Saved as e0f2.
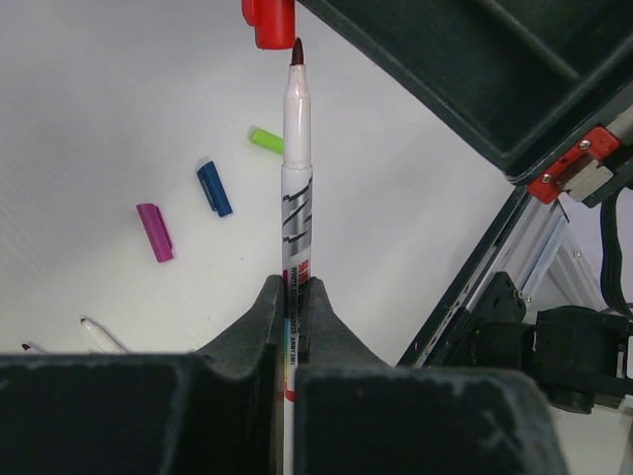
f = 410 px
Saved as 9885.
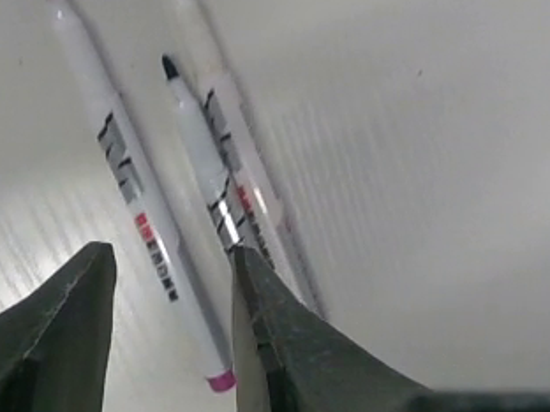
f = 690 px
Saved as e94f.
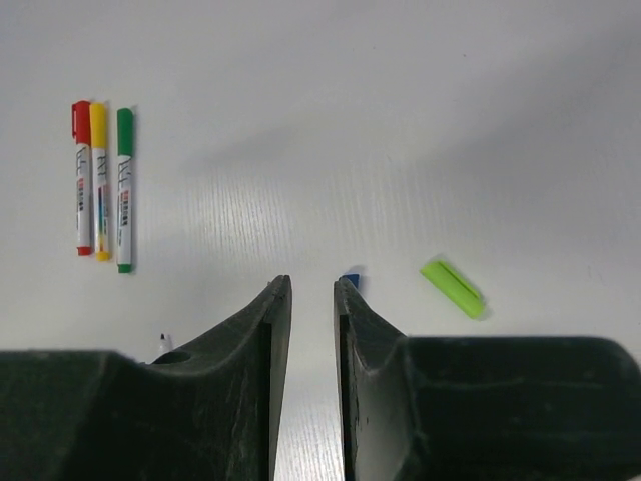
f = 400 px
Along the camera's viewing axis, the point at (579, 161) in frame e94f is 9 inches out.
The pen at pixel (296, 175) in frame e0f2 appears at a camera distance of 5 inches.
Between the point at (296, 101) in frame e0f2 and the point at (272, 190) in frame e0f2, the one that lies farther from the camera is the point at (272, 190) in frame e0f2.
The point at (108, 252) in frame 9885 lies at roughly 5 inches from the camera.
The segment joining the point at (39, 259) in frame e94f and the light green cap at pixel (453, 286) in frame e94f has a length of 15 inches.
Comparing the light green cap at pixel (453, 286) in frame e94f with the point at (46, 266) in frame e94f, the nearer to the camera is the light green cap at pixel (453, 286) in frame e94f.
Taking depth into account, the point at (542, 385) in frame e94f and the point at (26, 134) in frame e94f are 19 inches apart.
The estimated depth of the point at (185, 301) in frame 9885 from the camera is 8 inches.
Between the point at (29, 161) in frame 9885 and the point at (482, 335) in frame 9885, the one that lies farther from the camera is the point at (482, 335) in frame 9885.
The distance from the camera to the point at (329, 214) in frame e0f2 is 14 inches.
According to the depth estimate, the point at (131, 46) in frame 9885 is 7 inches from the camera.
